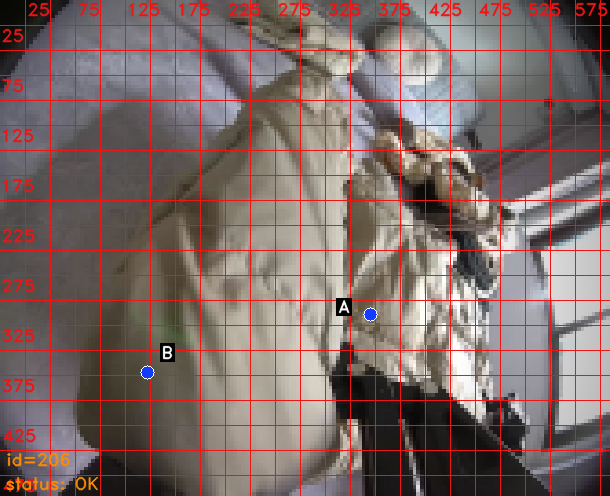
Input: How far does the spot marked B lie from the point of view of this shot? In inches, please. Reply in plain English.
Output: Roughly 1.7 in from the viewpoint.
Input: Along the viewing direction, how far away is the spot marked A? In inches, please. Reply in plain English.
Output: 5.9 in, roughly.
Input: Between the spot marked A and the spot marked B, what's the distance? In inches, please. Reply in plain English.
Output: I get 5.3 in.
